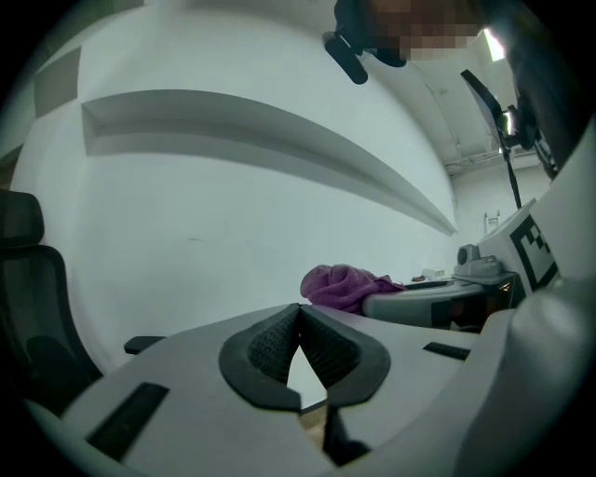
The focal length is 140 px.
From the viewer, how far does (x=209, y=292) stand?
16.47 inches

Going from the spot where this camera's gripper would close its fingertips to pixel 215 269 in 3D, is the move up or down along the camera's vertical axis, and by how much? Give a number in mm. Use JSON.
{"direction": "down", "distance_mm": 62}

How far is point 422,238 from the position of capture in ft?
4.184

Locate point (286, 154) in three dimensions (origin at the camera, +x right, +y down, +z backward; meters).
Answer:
(-0.054, -0.372, -0.584)

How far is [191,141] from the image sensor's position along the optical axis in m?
0.403

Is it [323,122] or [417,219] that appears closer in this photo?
[323,122]

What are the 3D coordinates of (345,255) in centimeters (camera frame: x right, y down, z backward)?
(24.6, 10.2, -70.1)

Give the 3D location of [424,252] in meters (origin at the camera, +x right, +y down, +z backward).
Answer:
(1.444, 0.195, -1.291)

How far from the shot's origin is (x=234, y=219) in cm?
47.6

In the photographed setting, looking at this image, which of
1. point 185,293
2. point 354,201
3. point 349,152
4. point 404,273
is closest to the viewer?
point 185,293

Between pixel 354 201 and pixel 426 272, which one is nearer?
pixel 354 201

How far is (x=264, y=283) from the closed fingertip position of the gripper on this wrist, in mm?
439

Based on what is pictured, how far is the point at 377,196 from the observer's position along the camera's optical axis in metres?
0.878

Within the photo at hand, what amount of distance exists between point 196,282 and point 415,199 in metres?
1.708

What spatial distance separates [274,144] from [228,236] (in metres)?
0.441

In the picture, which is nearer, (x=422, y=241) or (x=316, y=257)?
(x=316, y=257)

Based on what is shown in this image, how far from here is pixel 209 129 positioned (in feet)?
1.414

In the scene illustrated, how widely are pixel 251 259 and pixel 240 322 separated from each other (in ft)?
1.443

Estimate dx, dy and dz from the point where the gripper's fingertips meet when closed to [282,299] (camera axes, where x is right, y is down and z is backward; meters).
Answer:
(-0.071, 0.202, -0.424)

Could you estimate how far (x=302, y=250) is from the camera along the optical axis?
23.23 inches

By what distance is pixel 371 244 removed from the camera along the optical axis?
0.805m

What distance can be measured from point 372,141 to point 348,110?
21.1cm

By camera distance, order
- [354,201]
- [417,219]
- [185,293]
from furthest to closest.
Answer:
[417,219], [354,201], [185,293]

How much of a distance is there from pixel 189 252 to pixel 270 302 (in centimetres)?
34.5

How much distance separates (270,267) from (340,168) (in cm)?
64.4

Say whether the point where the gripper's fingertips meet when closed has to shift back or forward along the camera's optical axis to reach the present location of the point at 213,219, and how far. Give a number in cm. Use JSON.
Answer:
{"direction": "forward", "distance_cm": 33.4}

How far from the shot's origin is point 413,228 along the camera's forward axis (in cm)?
114.7
